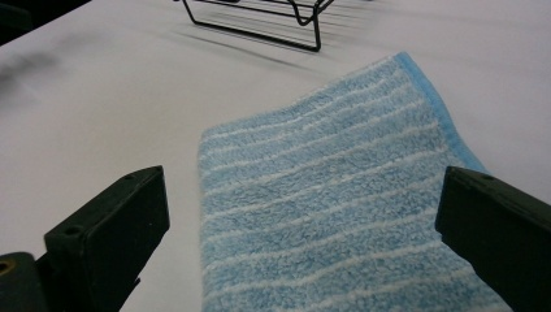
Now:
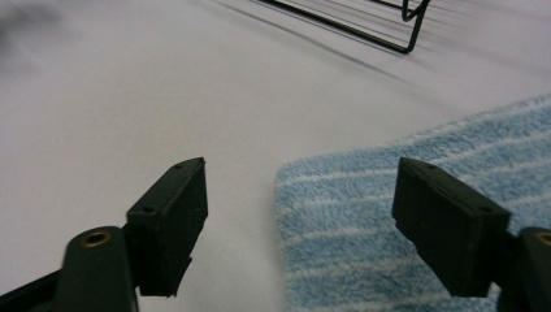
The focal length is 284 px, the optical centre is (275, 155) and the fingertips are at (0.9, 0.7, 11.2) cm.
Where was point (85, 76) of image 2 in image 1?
[74, 100]
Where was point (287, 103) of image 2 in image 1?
[225, 97]
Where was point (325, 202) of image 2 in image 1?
[229, 148]
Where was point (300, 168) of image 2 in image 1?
[215, 130]
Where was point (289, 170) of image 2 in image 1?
[207, 132]
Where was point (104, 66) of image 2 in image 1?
[90, 91]
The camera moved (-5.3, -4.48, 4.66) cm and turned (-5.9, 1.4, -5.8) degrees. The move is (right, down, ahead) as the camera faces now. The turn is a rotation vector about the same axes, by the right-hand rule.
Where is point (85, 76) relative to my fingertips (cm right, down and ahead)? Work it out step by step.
Match in image 1: (74, 100)
Lens distortion: small
Corrected for the turn = (74, 100) rotated by (5.9, -1.4, 5.8) degrees = (66, 46)
Disparity in y = 46 - 76 = -30 px
Pixels from centre = 46 - 155 = -109 px
Depth = (focal length · move down - pixels from centre · move ahead) / disparity = (284 · (-4.48) - (-109) · 4.66) / (-30) = (-1272.32 - (-507.94)) / (-30) = -764.38 / (-30) = 25.5 cm
Right of the camera ≈ -17.3 cm
Down from the camera ≈ -7.2 cm
Offset = (right, down, depth) - fingertips = (-17.3, -7.2, 25.5) - (0.9, 0.7, 11.2) = (-18.2, -7.9, 14.3) cm
If I closed now, would that point be between the fingertips? no
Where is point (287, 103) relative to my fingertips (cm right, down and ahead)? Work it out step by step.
Match in image 1: (225, 97)
Lens distortion: small
Corrected for the turn = (225, 97) rotated by (5.9, -1.4, 5.8) degrees = (224, 60)
Disparity in x = 224 - 287 = -63 px
Pixels from centre = 224 - 275 = -51 px
Depth = (focal length · move right - pixels from centre · move ahead) / disparity = (284 · (-5.3) - (-51) · 4.66) / (-63) = (-1505.2 - (-237.66)) / (-63) = -1267.54 / (-63) = 20.1 cm
Right of the camera = (x - centre x) · depth / focal length = (287 - 275) · 20.1 / 284 = 0.8 cm
Down from the camera = (y - centre y) · depth / focal length = (103 - 155) · 20.1 / 284 = -3.7 cm
Offset = (right, down, depth) - fingertips = (0.8, -3.7, 20.1) - (0.9, 0.7, 11.2) = (-0.1, -4.4, 8.9) cm
If I closed now, would that point be between the fingertips? no
